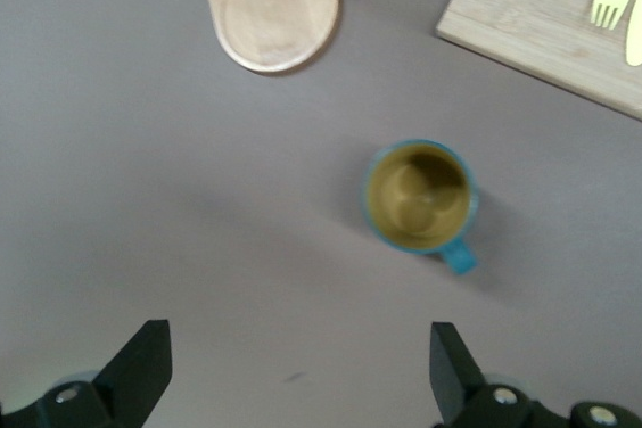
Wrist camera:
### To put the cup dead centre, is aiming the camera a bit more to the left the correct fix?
No.

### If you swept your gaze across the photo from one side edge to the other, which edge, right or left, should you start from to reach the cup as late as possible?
Left.

